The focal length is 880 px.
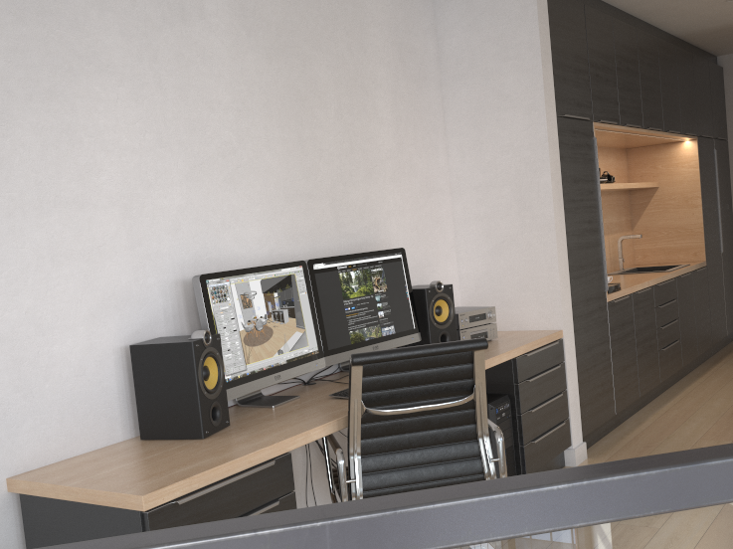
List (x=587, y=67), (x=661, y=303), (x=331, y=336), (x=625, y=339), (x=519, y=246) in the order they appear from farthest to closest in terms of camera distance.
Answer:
1. (x=661, y=303)
2. (x=625, y=339)
3. (x=587, y=67)
4. (x=519, y=246)
5. (x=331, y=336)

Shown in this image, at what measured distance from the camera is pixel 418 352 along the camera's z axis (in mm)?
2838

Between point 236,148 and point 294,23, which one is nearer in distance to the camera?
point 236,148

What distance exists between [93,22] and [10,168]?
0.63 m

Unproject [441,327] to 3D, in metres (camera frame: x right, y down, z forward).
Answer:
(0.37, 0.26, 4.34)

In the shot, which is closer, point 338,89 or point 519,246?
point 338,89

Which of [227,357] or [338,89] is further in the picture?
[338,89]

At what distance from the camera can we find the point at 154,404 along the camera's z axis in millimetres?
2923

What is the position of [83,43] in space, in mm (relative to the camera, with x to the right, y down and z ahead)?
(-946, -771, 2934)

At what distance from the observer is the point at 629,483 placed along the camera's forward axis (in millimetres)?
918

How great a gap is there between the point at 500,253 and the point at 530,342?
695 millimetres

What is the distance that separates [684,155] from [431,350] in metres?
5.49

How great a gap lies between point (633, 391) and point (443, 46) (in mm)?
2518

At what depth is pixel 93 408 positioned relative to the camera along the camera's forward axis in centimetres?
288

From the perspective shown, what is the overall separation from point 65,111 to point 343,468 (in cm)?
148

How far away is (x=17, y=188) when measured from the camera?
2687 millimetres

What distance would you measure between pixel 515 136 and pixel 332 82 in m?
1.19

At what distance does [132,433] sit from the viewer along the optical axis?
9.87ft

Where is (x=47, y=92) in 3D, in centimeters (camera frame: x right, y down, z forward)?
(-102, -58, 280)

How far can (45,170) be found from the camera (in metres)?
2.78

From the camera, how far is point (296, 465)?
3.75 metres

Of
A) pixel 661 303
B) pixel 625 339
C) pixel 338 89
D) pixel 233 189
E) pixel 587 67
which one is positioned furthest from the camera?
pixel 661 303

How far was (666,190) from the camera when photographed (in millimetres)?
7689
